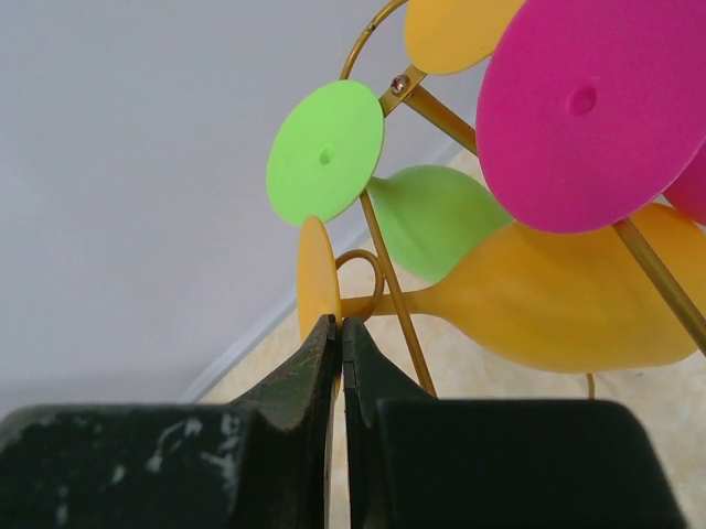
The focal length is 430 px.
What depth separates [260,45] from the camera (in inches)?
17.36

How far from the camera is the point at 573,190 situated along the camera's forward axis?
11.6 centimetres

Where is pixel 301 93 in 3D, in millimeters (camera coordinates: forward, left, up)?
(493, 59, 200)

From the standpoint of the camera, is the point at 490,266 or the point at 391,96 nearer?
the point at 490,266

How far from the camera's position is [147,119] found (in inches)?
18.23

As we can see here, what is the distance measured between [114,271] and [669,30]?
0.66m

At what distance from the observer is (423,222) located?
9.19 inches

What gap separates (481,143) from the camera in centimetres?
14.1

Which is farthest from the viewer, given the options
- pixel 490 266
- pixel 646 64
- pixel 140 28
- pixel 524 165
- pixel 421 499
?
pixel 140 28

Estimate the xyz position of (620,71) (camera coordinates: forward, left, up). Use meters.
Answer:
(0.112, -0.070, 0.052)

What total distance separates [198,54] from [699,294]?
45.1cm

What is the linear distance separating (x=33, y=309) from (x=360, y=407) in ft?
2.34

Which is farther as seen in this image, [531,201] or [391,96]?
[391,96]

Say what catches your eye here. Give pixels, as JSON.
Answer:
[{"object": "wine glass rack", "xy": [393, 276]}, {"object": "orange wine glass", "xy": [552, 298]}]

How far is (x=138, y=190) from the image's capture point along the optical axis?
52.4 centimetres

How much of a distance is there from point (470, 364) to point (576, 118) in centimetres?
41.0

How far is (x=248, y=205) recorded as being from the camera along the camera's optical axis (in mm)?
592

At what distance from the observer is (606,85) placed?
115 mm
